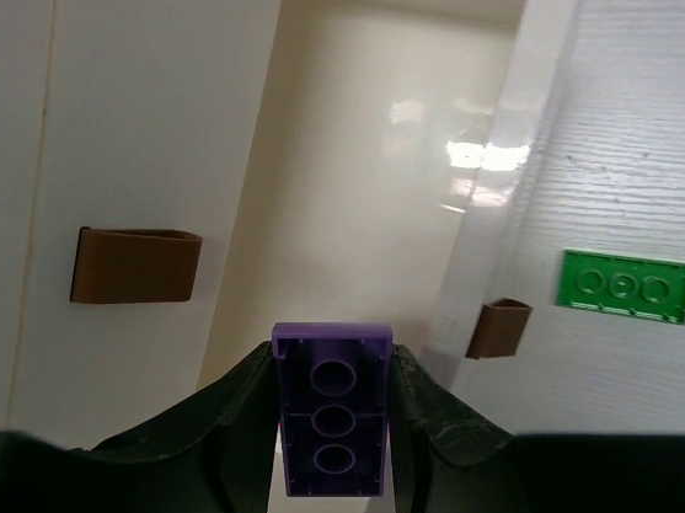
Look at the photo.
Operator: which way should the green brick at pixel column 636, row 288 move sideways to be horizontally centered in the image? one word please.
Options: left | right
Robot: left
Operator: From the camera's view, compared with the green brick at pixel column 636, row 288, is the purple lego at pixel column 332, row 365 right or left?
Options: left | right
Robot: left
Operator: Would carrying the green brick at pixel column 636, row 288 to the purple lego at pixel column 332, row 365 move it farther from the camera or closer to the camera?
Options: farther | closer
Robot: closer
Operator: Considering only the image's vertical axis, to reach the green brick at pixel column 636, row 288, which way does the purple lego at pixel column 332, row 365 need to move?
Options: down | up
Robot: up
